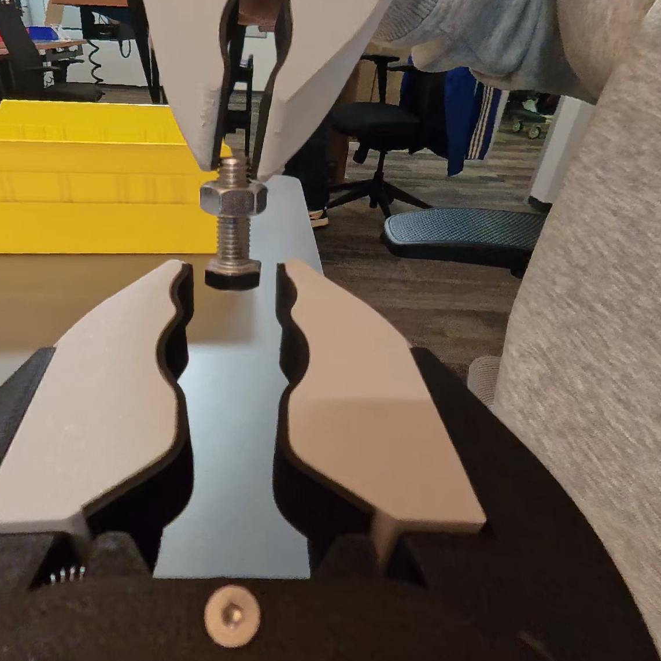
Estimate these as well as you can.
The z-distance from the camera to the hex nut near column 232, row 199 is 11.8 centimetres.
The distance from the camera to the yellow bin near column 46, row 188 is 33.6 centimetres.
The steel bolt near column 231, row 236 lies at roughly 12.5 centimetres from the camera.
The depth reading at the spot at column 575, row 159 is 26.3 centimetres.
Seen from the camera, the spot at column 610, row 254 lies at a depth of 23.9 centimetres.
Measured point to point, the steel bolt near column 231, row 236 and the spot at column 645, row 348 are 19.0 centimetres apart.
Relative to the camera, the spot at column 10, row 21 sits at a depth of 261.5 centimetres.
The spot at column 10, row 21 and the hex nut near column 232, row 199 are 386.9 centimetres apart.
